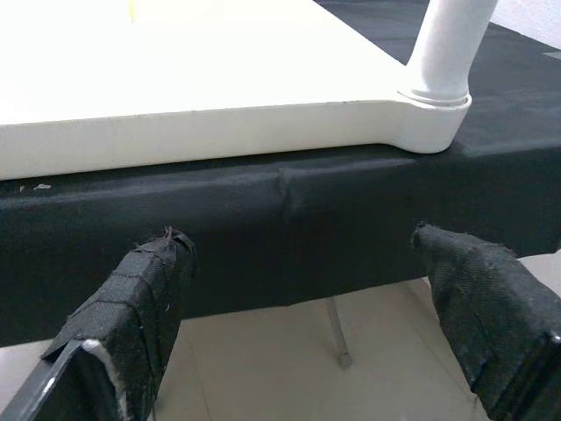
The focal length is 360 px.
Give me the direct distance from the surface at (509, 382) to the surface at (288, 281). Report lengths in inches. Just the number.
6.9
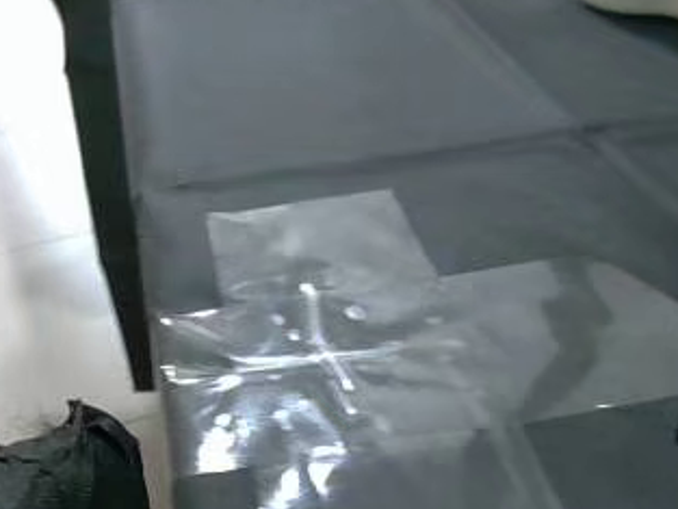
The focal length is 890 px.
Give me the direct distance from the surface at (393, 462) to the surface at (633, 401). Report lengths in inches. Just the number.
2.2
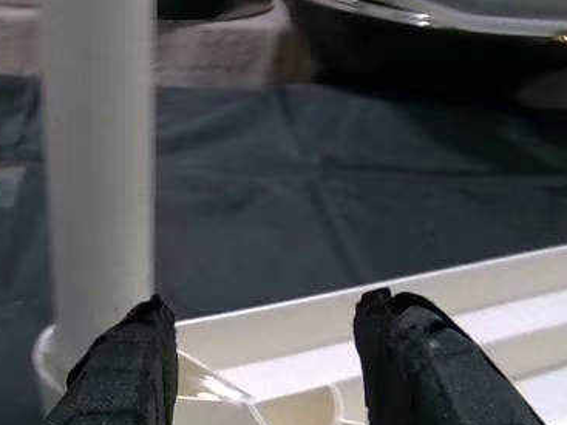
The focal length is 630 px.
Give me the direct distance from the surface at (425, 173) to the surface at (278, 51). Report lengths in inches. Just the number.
20.2
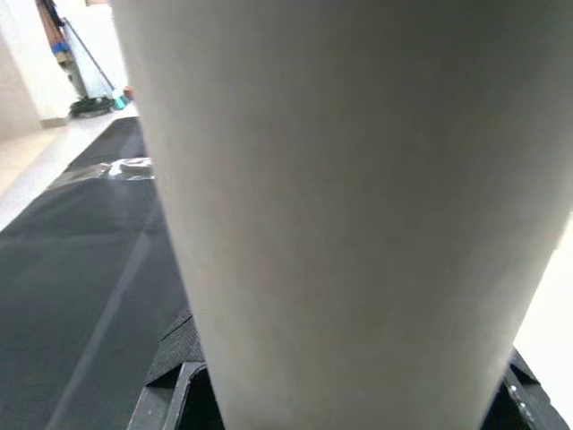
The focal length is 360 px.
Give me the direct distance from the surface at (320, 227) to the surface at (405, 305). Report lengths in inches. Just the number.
0.6
